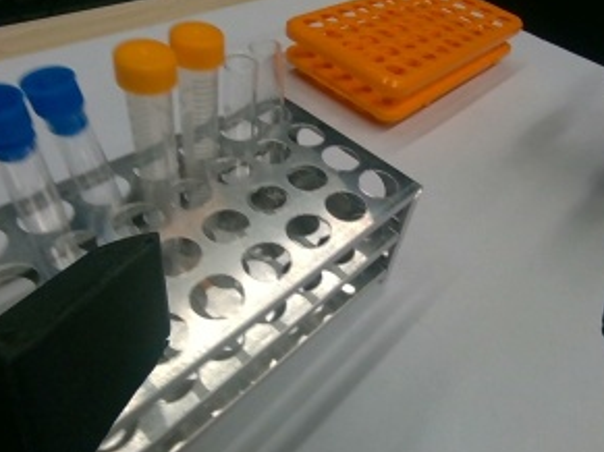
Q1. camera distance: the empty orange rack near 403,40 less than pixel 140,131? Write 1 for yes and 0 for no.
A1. 0

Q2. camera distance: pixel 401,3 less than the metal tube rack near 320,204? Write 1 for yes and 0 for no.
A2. 0

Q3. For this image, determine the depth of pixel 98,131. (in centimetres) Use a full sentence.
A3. Pixel 98,131 has a depth from the camera of 32.8 centimetres.

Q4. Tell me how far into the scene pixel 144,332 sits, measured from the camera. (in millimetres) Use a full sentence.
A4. Seen from the camera, pixel 144,332 lies at a depth of 80 millimetres.

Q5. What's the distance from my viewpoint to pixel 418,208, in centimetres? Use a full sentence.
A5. Pixel 418,208 is at a depth of 31.1 centimetres.

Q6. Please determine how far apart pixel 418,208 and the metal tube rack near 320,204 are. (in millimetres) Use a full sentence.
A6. Taking depth into account, pixel 418,208 and the metal tube rack near 320,204 are 137 millimetres apart.

